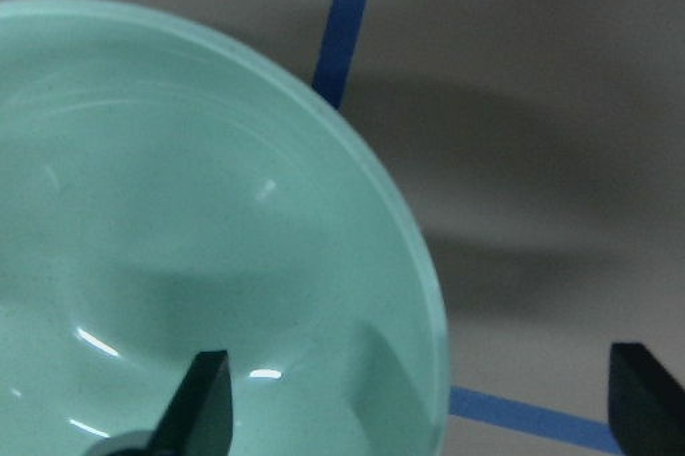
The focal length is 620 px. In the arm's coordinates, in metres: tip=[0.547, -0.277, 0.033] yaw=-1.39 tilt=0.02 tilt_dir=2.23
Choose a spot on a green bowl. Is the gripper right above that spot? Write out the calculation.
Green bowl: at (154, 202)
Where the gripper would land: (415, 361)
Error right in the image ≈ -0.073 m
Error up in the image ≈ 0.038 m
Image right, in the arm's axes = (cos(yaw), sin(yaw)) = (cos(-1.39), sin(-1.39)) = (0.180, -0.984)
Image up, in the arm's axes = (-sin(yaw), cos(yaw)) = (0.984, 0.180)
Move = error right × image right + error up × image up = -0.073 × (0.180, -0.984) + 0.038 × (0.984, 0.180) = (0.024, 0.079) m
Target = tip + move = (0.547, -0.277) + (0.024, 0.079) = (0.571, -0.198) m
Length of the move = √(0.024² + 0.079²) = 0.083 m
Lined up (within 0.02 m)? 0.083 ≥ 0.02, so no
